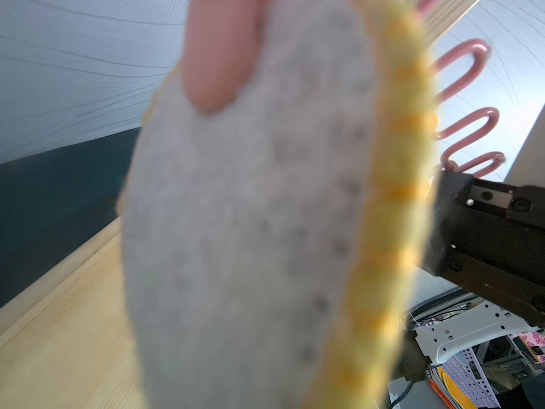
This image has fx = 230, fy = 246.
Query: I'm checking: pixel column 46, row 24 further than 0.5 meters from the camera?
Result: no
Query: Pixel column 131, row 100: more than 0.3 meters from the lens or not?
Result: yes
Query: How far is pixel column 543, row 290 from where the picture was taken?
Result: From the viewpoint of this photo, pixel column 543, row 290 is 0.125 meters away.
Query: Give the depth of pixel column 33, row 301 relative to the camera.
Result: Seen from the camera, pixel column 33, row 301 lies at a depth of 0.213 meters.
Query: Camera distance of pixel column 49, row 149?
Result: In camera coordinates, pixel column 49, row 149 has a depth of 0.350 meters.
